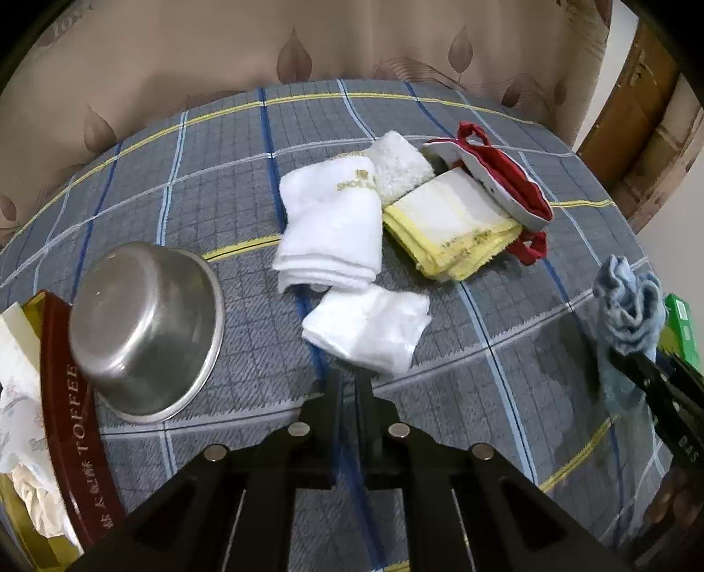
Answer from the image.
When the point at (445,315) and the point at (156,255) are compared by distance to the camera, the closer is the point at (156,255).
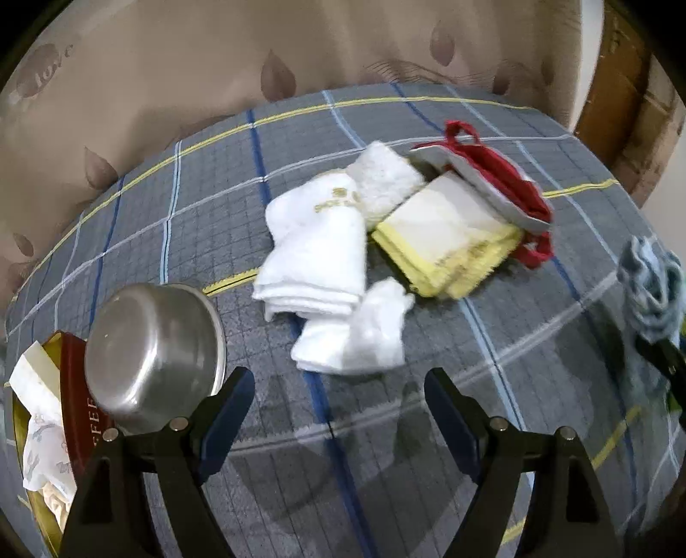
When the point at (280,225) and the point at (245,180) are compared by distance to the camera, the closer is the point at (280,225).
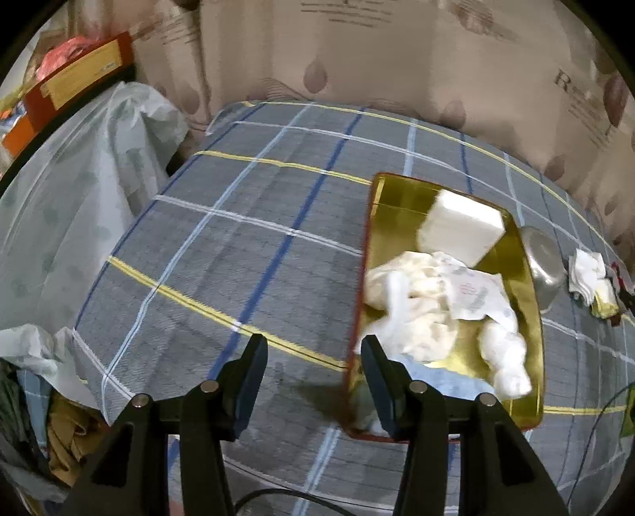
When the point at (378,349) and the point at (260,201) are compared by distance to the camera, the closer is the point at (378,349).
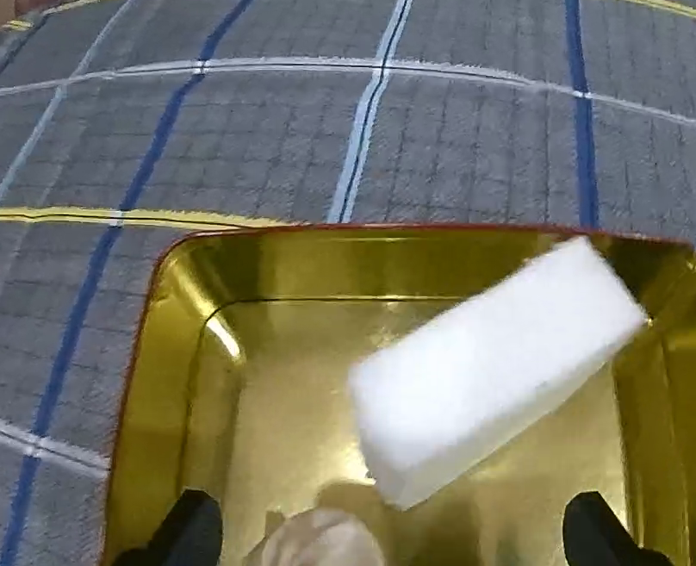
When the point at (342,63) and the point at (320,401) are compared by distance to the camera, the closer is the point at (320,401).
